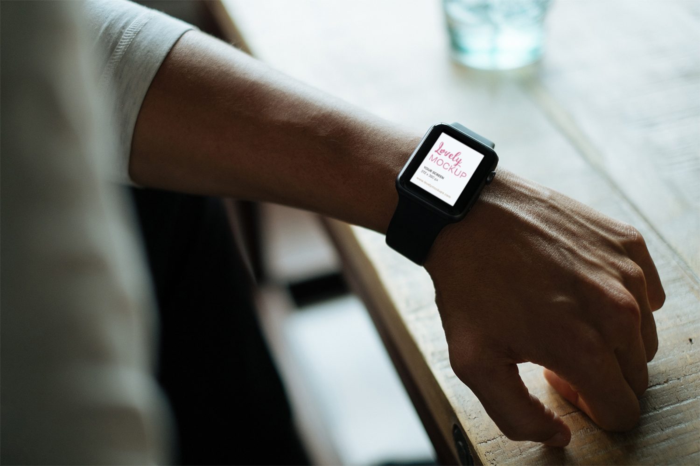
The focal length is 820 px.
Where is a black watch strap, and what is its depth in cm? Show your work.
Location: (420, 219)
Edge pixels: (400, 252), (473, 131)
Size in pixels = √((473 − 400)² + (252 − 131)²) = 141 px
Physical size ≈ 6.7 cm
Depth = focal length × physical size / size in pixels = 820 × 6.7 / 141 = 39.0 cm
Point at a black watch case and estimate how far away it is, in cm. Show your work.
Location: (468, 188)
Edge pixels: (400, 196), (495, 151)
Size in pixels = √((495 − 400)² + (196 − 151)²) = 105 px
Physical size ≈ 4.9 cm
Depth = focal length × physical size / size in pixels = 820 × 4.9 / 105 = 38.3 cm
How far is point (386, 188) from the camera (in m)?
0.399
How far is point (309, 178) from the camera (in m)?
0.411
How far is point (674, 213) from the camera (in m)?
0.440
